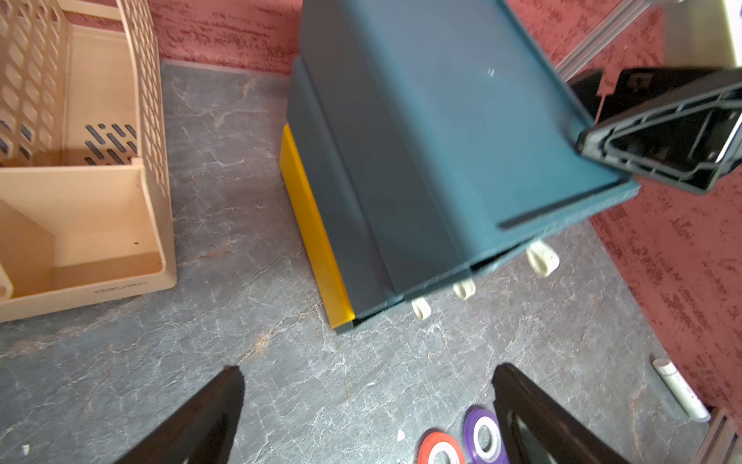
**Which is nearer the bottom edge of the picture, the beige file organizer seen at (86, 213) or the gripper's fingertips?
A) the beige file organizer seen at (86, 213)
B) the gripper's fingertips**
B) the gripper's fingertips

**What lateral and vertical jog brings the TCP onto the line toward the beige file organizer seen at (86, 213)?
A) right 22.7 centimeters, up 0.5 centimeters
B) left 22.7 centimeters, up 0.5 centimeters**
B) left 22.7 centimeters, up 0.5 centimeters

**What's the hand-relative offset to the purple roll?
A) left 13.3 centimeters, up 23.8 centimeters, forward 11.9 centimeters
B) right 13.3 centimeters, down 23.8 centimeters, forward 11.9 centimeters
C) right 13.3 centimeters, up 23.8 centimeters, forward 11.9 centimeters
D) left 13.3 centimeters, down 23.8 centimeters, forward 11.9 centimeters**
B) right 13.3 centimeters, down 23.8 centimeters, forward 11.9 centimeters

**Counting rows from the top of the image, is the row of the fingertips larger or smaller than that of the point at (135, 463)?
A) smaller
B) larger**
A) smaller

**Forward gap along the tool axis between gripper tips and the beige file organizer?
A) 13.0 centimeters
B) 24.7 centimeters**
A) 13.0 centimeters

